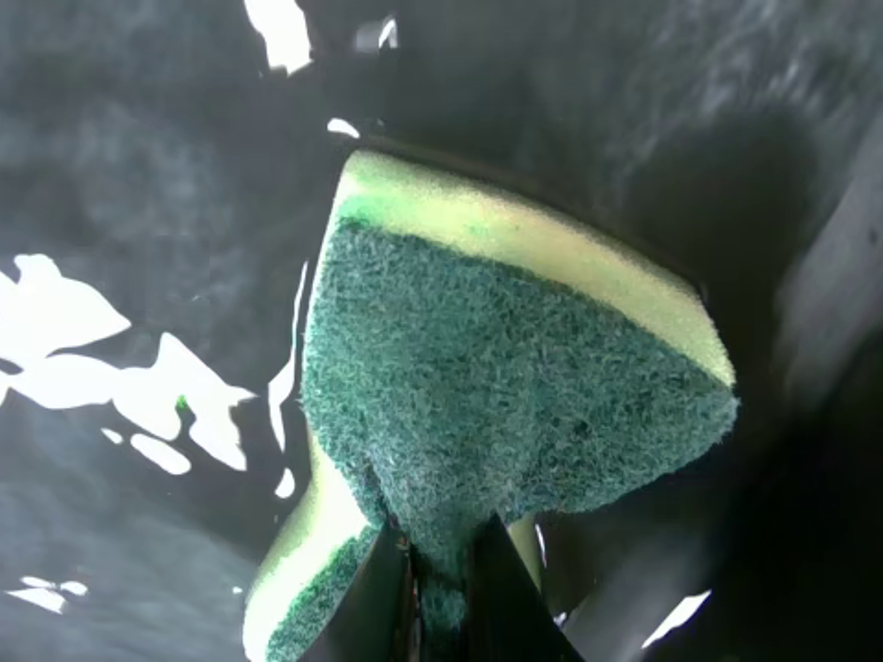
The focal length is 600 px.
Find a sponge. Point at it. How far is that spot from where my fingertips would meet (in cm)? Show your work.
Where the fingertips would meet: pixel (440, 543), depth ≈ 9.5 cm
Sponge: pixel (521, 377), depth ≈ 7.8 cm
Ahead = object depth - fingertip depth = 7.8 - 9.5 = -1.7 cm
Right of the fingertips ≈ 1.1 cm
Down from the fingertips ≈ -2.8 cm
Straight-line distance = √(ahead² + right² + down²) = √((-1.7)² + 1.1² + (-2.8)²) = 3.5 cm
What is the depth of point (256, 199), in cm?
9.2
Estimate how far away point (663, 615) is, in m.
0.122
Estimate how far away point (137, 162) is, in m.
0.090
